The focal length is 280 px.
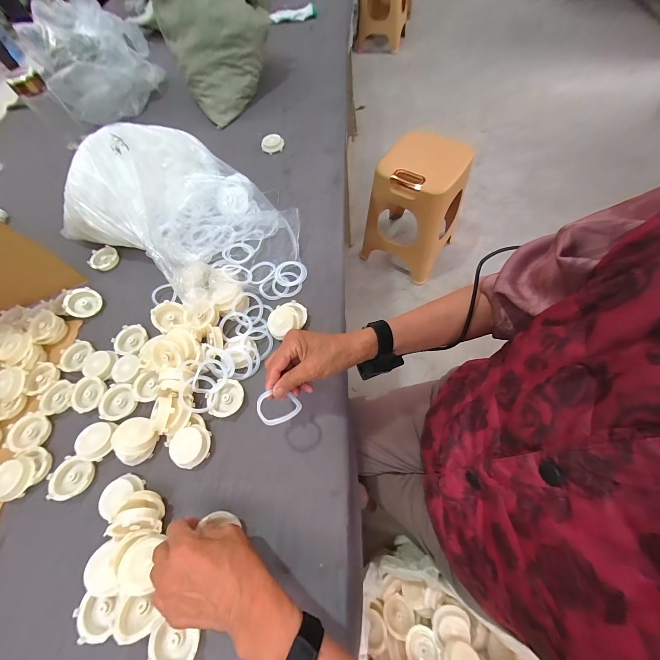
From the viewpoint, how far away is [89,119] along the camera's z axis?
0.882m

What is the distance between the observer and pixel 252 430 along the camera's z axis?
16.92 inches

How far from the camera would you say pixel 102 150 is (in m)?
0.540

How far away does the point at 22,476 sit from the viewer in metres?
0.414

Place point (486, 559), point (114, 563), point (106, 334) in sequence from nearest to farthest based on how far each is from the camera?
point (486, 559) < point (114, 563) < point (106, 334)

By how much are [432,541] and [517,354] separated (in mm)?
379

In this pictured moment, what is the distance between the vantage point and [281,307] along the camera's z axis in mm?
495

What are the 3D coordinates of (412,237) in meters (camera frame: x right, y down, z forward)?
(0.418, -0.472, 1.443)

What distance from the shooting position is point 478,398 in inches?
12.03

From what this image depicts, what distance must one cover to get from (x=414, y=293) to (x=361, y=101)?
1629 millimetres

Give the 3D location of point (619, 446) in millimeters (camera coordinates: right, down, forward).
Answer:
(165, 67, 161)

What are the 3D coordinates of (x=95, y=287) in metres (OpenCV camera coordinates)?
(-0.480, -0.088, 0.582)

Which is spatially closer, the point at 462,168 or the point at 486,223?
the point at 462,168

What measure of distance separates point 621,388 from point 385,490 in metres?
0.449

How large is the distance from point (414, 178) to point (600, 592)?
3.579ft

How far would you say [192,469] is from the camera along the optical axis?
0.414 m

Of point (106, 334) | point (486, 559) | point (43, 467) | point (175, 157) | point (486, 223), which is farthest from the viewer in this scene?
point (486, 223)

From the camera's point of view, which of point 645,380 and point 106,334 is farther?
point 106,334

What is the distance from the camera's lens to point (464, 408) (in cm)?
32.4

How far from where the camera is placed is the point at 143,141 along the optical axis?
0.584 meters

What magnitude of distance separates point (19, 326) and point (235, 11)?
955 mm

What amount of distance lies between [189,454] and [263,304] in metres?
0.269

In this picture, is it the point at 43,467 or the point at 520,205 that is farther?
the point at 520,205
